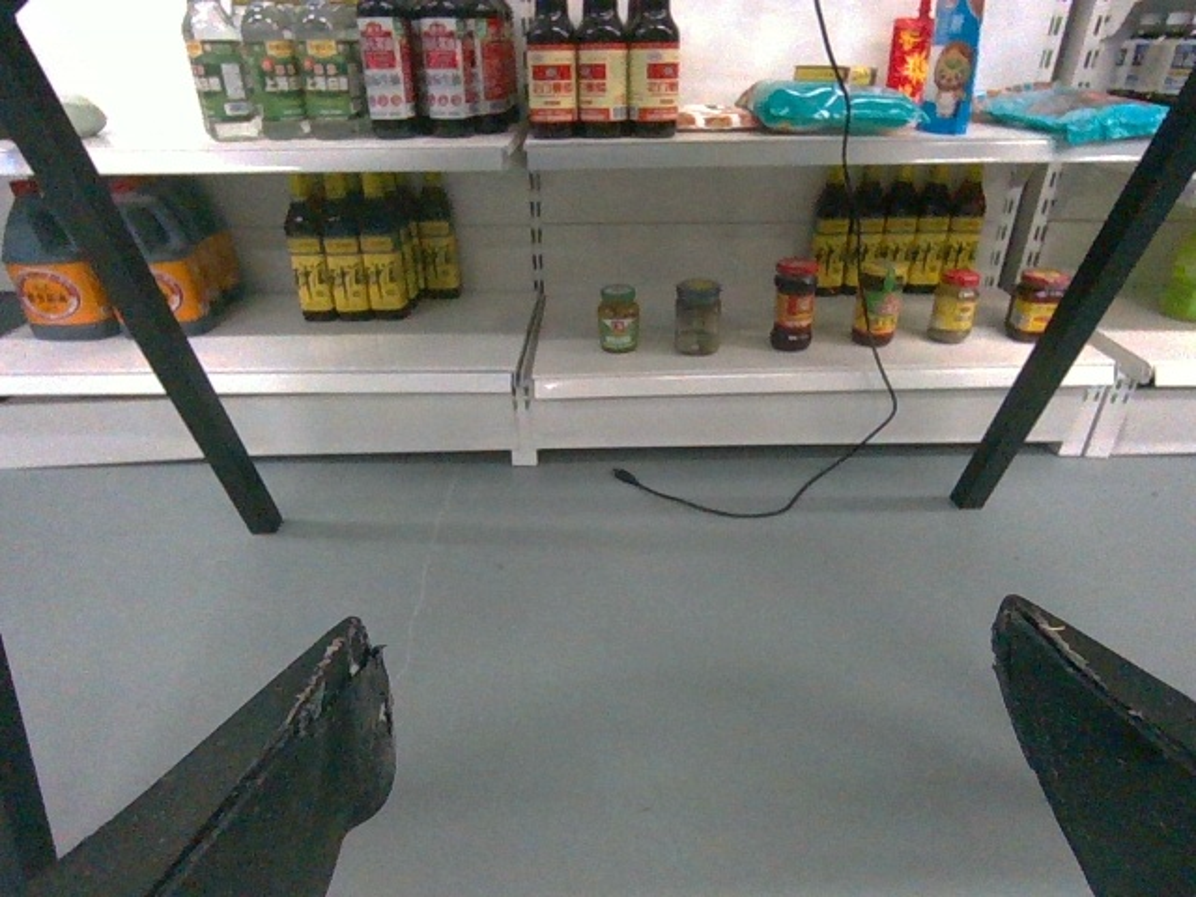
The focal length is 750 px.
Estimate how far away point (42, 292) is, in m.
1.208
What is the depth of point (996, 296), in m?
1.466
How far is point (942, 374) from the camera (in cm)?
114.7
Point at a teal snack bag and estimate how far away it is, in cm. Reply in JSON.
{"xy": [940, 107], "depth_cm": 104.4}
